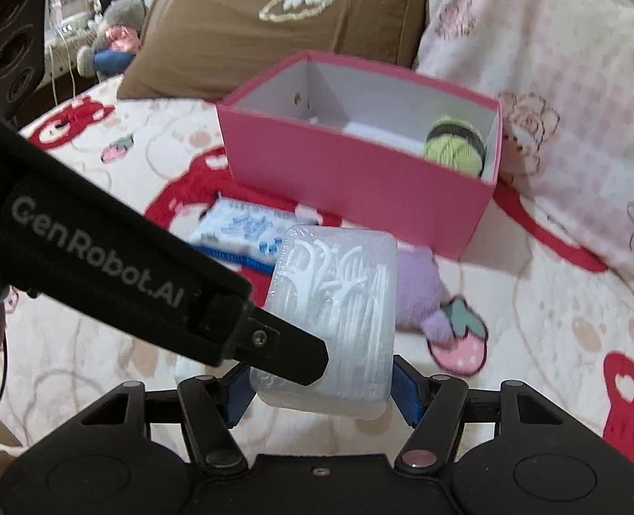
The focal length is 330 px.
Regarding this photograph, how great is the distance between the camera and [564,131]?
318 mm

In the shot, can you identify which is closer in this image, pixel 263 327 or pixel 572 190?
pixel 263 327

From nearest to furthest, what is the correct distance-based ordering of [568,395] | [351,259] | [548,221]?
[351,259], [568,395], [548,221]

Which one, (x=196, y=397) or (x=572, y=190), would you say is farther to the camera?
(x=572, y=190)

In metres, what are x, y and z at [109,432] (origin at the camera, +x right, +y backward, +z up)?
(-0.047, -0.055, -0.038)

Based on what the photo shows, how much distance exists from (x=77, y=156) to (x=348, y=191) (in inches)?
20.03

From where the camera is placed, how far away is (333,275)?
131 millimetres

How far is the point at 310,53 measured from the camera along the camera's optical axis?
1.372 feet

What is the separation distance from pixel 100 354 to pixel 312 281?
9.28 inches

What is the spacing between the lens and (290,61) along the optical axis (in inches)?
15.64

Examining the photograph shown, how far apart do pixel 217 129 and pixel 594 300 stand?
1.891 ft

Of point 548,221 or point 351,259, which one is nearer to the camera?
point 351,259

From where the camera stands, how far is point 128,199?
388 millimetres

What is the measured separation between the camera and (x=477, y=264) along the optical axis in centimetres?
32.0

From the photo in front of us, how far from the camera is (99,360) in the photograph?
23.9 centimetres

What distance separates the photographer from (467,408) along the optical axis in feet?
0.249

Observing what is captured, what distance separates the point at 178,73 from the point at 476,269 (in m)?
0.621

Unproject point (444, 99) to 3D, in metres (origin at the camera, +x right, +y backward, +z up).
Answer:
(0.167, -0.384, 0.215)

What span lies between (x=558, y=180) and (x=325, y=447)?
1.361 feet

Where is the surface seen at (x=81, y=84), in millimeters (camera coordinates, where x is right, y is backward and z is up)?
(-908, -910, 700)

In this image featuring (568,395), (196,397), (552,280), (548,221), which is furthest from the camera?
(548,221)

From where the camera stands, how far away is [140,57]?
57.2 centimetres

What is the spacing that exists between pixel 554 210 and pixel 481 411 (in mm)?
412
